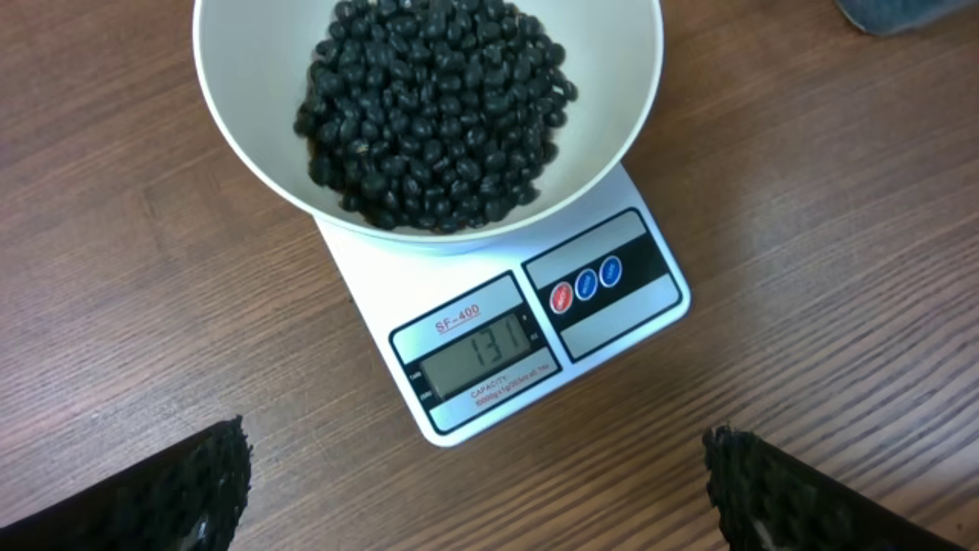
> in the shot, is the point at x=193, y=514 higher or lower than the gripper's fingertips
Lower.
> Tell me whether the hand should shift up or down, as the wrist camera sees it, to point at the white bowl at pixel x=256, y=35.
Up.
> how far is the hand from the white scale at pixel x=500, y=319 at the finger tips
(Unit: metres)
0.149 metres.
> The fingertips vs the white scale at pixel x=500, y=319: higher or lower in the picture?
Lower.
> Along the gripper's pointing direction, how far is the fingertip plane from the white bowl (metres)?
0.154 metres.
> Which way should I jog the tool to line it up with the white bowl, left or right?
Left.
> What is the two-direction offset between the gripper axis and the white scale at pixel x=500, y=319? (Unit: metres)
Right by 0.005 metres, down by 0.054 metres.
